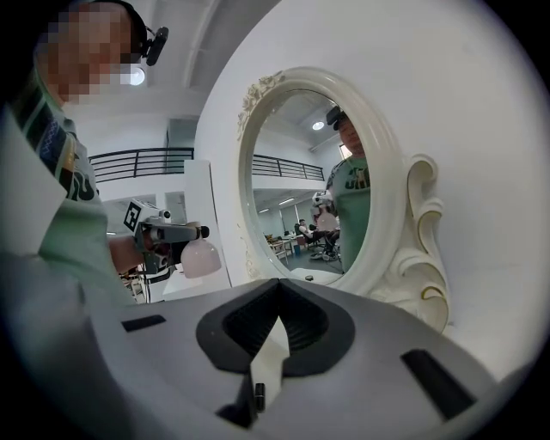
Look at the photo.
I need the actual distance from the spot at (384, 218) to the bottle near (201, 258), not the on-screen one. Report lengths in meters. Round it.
That's roughly 0.31 m.
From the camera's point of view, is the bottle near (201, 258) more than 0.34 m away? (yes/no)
no
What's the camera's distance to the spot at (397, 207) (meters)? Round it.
Depth: 0.14 m.
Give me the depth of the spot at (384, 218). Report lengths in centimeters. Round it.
The camera is 15 cm from the spot at (384, 218).
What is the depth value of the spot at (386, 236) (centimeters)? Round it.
Estimated at 15 cm.
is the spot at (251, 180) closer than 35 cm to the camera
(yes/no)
no
